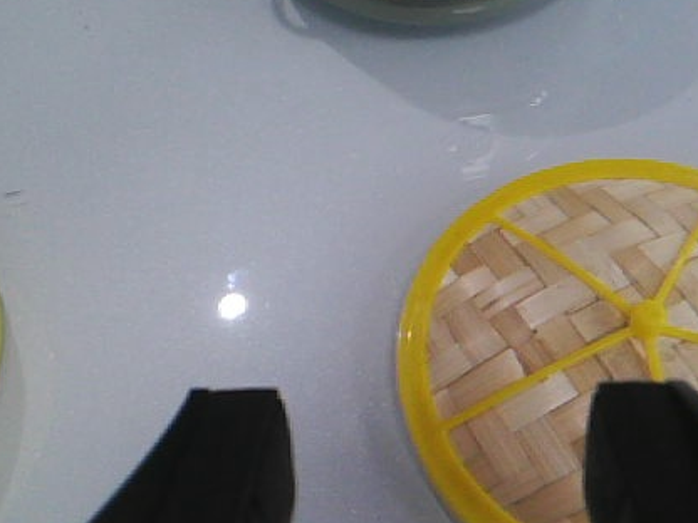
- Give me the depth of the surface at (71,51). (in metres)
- 0.551 metres.
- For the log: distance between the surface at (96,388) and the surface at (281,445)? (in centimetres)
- 33.9 centimetres.
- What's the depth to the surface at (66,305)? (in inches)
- 17.6 inches.
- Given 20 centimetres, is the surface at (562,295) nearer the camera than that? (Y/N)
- N.
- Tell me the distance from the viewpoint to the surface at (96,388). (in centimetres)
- 42.0 centimetres.
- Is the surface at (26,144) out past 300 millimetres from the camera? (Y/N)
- Y.
